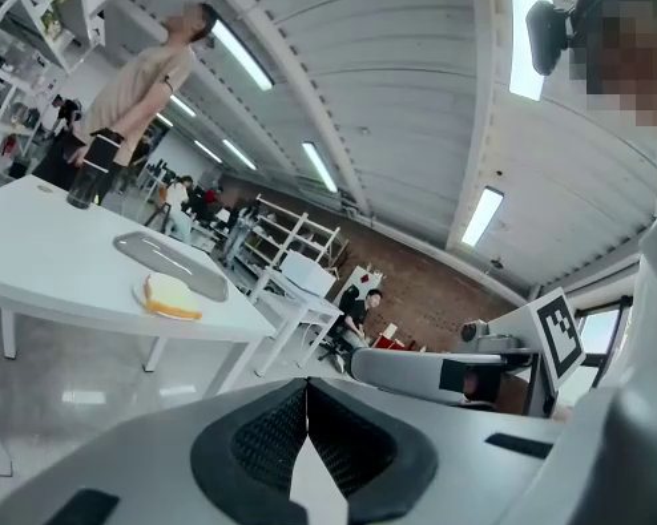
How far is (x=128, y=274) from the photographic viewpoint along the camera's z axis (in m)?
0.320

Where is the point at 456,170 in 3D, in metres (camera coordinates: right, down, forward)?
(1.621, -1.160, 2.240)

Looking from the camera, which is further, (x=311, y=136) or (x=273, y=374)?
(x=311, y=136)

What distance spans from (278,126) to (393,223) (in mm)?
3214

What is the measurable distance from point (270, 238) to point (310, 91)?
10.792 ft

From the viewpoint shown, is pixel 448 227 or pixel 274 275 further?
pixel 448 227

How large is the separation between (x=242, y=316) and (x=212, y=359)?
1.130m

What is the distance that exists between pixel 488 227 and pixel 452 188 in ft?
2.601

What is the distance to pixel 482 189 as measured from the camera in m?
2.131

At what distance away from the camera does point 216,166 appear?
212.97 inches

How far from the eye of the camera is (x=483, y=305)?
3.268m

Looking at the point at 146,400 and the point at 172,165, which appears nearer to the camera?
the point at 146,400

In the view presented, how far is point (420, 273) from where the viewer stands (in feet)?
12.749

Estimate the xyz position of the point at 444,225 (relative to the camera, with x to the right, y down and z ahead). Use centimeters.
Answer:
(208.3, -68.0, 337.7)

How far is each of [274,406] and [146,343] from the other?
4.967 ft

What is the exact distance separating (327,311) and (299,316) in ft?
1.260

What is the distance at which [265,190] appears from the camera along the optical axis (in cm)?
630.9

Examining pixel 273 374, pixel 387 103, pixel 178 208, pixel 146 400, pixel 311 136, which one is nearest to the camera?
pixel 146 400

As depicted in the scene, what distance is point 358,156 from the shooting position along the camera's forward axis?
3.149 meters

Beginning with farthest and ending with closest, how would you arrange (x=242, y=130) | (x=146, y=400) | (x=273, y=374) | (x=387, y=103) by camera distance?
(x=242, y=130), (x=387, y=103), (x=273, y=374), (x=146, y=400)

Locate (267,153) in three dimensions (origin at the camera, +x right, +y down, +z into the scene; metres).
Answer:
(-1.508, -2.855, 4.742)

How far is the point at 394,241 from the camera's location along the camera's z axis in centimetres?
431.1

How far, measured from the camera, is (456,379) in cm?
11.2
